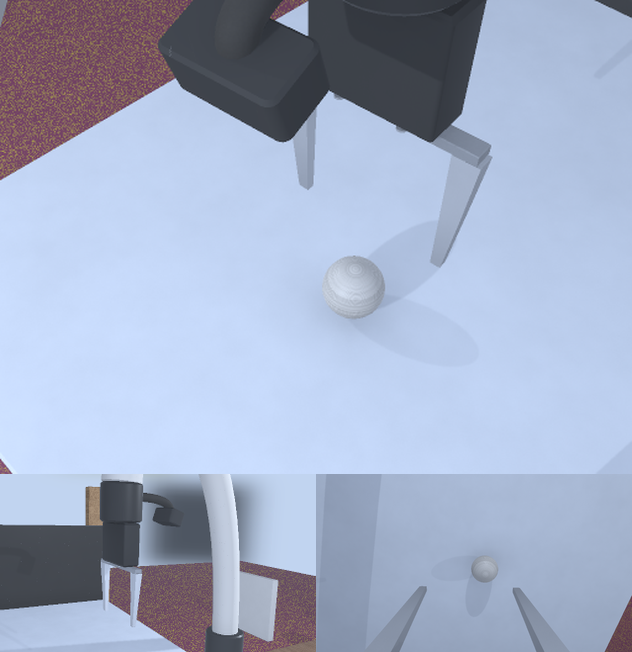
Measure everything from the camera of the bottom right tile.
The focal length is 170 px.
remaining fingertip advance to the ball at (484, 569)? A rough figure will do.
9 cm

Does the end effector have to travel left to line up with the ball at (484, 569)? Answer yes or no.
no

